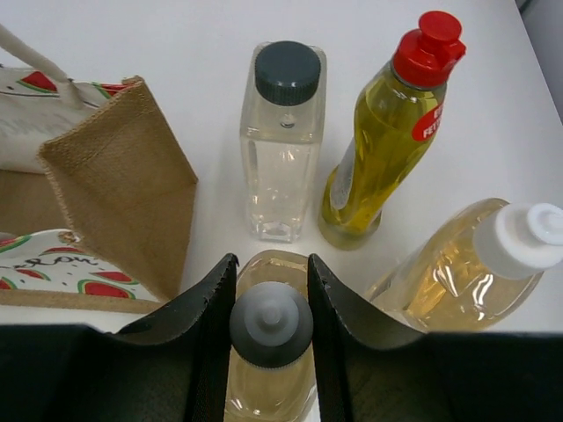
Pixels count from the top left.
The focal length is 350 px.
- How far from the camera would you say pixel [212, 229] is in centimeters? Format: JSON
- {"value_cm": 33.0}
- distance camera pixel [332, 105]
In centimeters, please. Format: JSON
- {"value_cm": 40.1}
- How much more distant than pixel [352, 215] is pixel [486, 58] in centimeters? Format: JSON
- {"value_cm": 18.8}
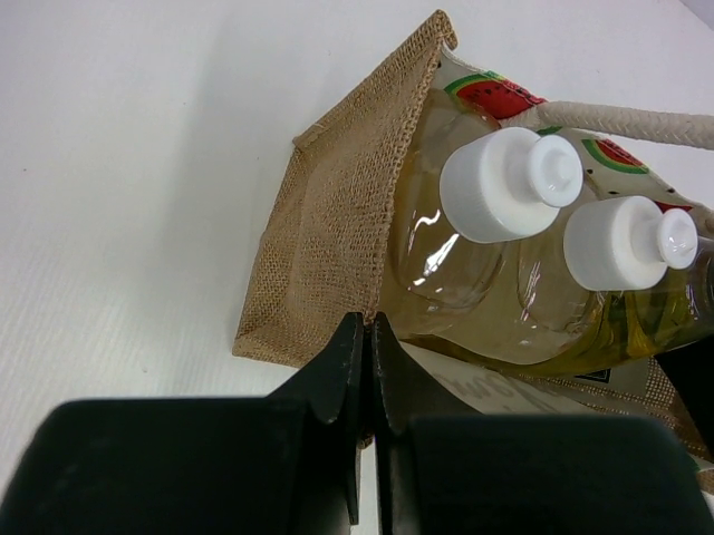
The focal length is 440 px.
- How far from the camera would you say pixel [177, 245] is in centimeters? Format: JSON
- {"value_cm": 24.3}
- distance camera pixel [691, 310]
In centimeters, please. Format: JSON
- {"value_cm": 16.6}
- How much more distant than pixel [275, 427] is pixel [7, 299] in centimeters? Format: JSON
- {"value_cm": 17.7}
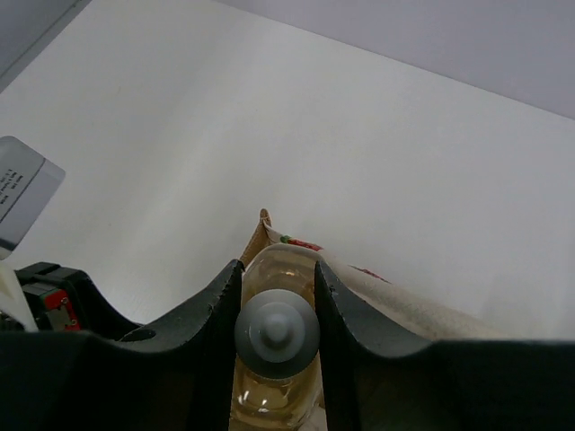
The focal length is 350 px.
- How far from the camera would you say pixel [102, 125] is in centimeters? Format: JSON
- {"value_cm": 48.2}
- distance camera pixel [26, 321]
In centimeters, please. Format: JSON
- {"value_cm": 12.8}
